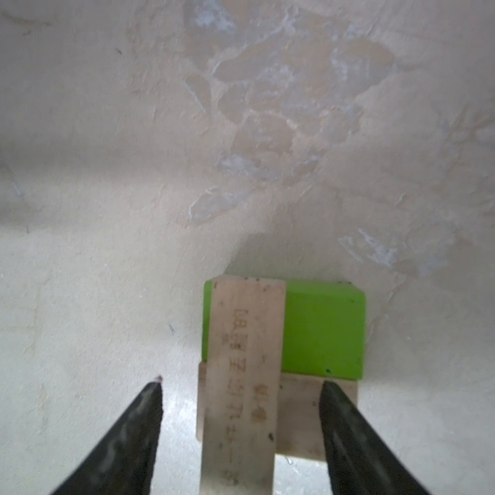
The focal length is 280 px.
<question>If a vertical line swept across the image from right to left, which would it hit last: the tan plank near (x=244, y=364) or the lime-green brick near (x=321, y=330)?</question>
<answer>The tan plank</answer>
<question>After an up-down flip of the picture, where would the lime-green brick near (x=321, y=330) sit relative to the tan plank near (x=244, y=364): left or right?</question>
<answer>Right</answer>
